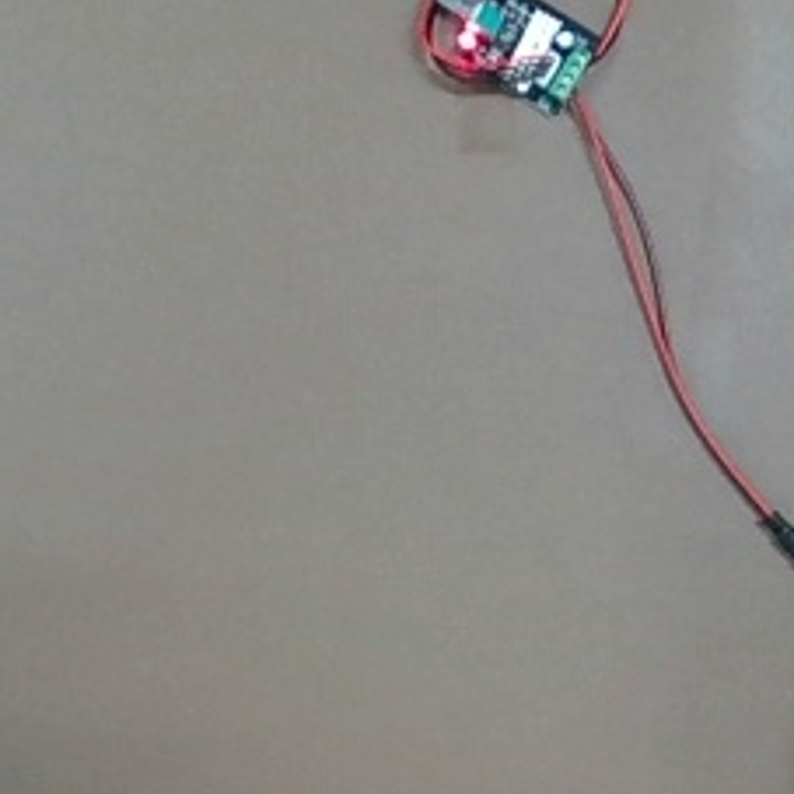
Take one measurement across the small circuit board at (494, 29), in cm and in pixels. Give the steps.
Actual span ~ 6.2 cm
Edge pixels: (443, 0), (580, 78)
Apparent span = sqrt((580 - 443)**2 + (78 - 0)**2) = 158 px
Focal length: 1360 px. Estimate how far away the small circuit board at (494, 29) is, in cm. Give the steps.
Depth = focal length * actual span / apparent span = 1360 * 6.2 / 158 = 53.4 cm
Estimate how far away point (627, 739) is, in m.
0.586
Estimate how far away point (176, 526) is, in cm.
56.9
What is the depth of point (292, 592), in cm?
57.4
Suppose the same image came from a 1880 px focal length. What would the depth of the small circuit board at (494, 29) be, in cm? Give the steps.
Depth = focal length * actual span / apparent span = 1880 * 6.2 / 158 = 73.8 cm
